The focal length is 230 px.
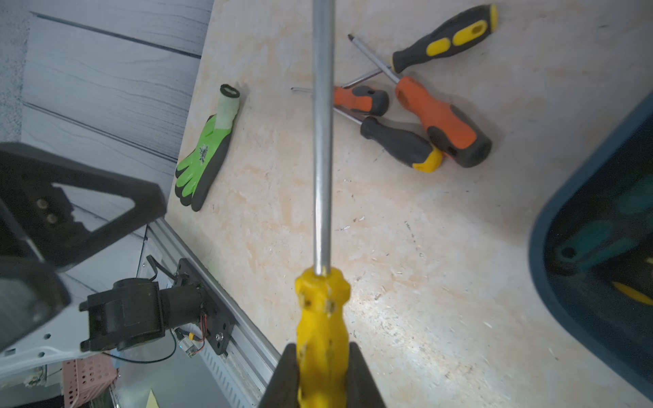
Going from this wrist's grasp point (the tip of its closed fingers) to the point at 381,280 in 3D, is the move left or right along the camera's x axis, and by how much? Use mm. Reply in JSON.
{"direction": "right", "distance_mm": 61}

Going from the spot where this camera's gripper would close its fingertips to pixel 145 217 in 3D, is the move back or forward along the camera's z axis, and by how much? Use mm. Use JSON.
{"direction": "forward", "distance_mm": 25}

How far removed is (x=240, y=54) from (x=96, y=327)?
1.420 ft

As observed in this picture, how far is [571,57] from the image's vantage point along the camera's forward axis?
165mm

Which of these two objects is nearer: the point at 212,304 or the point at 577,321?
the point at 577,321

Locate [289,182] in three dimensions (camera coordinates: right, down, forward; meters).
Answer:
(-0.045, -0.043, 0.319)

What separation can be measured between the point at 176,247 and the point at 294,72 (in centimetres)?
40.8

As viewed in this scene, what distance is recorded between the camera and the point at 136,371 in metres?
0.604

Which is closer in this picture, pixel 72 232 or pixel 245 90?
pixel 72 232

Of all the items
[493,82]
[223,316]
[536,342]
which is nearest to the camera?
[536,342]

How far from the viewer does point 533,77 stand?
176mm

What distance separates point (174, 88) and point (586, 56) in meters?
0.656

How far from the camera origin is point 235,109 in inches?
14.92

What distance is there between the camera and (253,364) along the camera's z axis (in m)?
0.341

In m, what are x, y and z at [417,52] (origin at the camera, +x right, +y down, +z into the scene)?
(0.088, -0.141, 0.211)

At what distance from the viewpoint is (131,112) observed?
54.9cm

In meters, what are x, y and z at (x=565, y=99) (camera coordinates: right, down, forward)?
(0.176, -0.079, 0.166)

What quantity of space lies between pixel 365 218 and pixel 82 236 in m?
0.218

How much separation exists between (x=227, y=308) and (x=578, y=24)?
48.5 centimetres

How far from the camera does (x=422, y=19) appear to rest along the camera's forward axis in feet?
0.742

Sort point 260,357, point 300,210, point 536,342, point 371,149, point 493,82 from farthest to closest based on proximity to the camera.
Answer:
point 260,357
point 300,210
point 371,149
point 493,82
point 536,342

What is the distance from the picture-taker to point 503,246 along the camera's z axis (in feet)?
0.599

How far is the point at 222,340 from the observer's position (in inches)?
14.64

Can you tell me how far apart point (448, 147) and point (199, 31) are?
22.70 inches

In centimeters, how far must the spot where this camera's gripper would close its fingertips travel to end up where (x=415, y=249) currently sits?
15.5

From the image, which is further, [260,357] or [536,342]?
[260,357]

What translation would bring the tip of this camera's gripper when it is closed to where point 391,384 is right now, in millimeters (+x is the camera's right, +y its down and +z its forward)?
(69, 106, 133)
